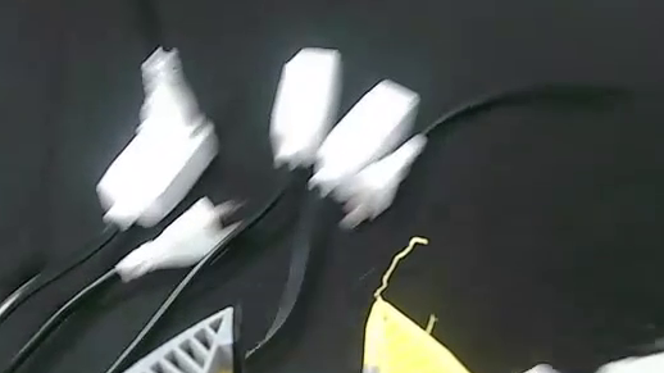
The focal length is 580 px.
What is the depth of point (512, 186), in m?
0.27
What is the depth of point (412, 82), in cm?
31.2
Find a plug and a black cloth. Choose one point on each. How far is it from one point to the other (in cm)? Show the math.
Plug: pixel (307, 98), depth ≈ 26.5 cm
Black cloth: pixel (555, 212), depth ≈ 26.0 cm
Gap across the image ≈ 12.2 cm
Depth gap = 26.5 − 26.0 = 0.5 cm
Distance = √(gap across the image² + depth gap²) = √(12.2² + 0.5²) = 12.2 cm
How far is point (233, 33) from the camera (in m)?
0.34
